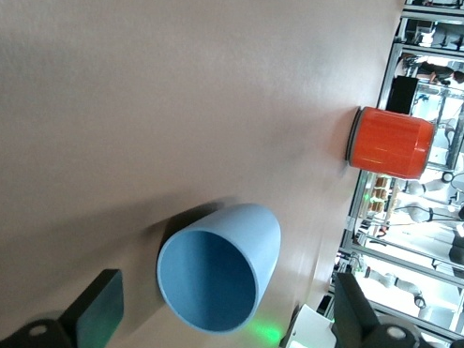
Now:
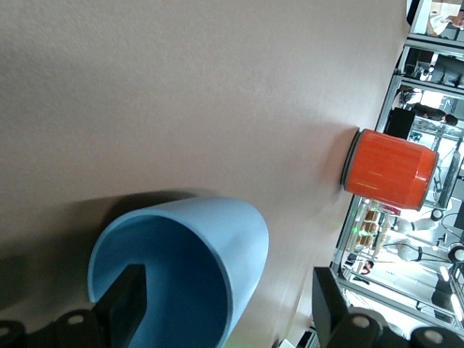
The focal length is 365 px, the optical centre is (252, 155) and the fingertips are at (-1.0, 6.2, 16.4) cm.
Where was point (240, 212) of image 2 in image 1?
[257, 216]
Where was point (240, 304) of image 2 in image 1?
[264, 283]
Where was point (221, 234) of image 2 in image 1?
[247, 239]
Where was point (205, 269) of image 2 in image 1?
[235, 259]
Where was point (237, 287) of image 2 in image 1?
[260, 273]
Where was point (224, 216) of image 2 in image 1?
[246, 221]
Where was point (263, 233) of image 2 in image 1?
[276, 229]
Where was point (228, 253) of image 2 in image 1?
[251, 250]
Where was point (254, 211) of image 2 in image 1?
[268, 212]
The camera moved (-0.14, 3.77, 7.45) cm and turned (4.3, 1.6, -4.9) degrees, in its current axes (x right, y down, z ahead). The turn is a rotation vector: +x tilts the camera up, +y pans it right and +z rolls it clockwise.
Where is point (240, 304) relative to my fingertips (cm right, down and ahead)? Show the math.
Same point in image 1: (264, 283)
Lens distortion: small
With the camera's turn undone = (264, 283) rotated by (-4.3, -1.6, 4.9) degrees = (242, 315)
Parallax in y = 315 - 304 = 11 px
Pixels from centre = 315 - 155 = 160 px
Depth = (focal length * move down - pixels from centre * move ahead) / parallax = (365 * 3.77 - 160 * 7.45) / 11 = (1376.05 - 1192) / 11 = 184.05 / 11 = 16.7 cm
Right of the camera = (x - centre x) * depth / focal length = (240 - 252) * 16.7 / 365 = -0.5 cm
Down from the camera = (y - centre y) * depth / focal length = (304 - 155) * 16.7 / 365 = 6.8 cm
From the fingertips = (right, down, depth) - fingertips = (-0.5, 6.8, 16.7) - (-1.0, 6.2, 16.4) = (0.5, 0.6, 0.3) cm
Between the fingers? maybe
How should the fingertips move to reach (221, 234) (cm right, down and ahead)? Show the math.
Same point in image 1: (247, 239)
Lens distortion: small
With the camera's turn undone = (247, 239) rotated by (-4.3, -1.6, 4.9) degrees = (228, 267)
Parallax in y = 267 - 234 = 33 px
Pixels from centre = 267 - 155 = 112 px
Depth = (focal length * move down - pixels from centre * move ahead) / parallax = (365 * 3.77 - 112 * 7.45) / 33 = (1376.05 - 834.4) / 33 = 541.65 / 33 = 16.4 cm
Right of the camera = (x - centre x) * depth / focal length = (221 - 252) * 16.4 / 365 = -1.4 cm
Down from the camera = (y - centre y) * depth / focal length = (234 - 155) * 16.4 / 365 = 3.5 cm
From the fingertips = (right, down, depth) - fingertips = (-1.4, 3.5, 16.4) - (-1.0, 6.2, 16.4) = (-0.4, -2.7, 0.0) cm
Between the fingers? no
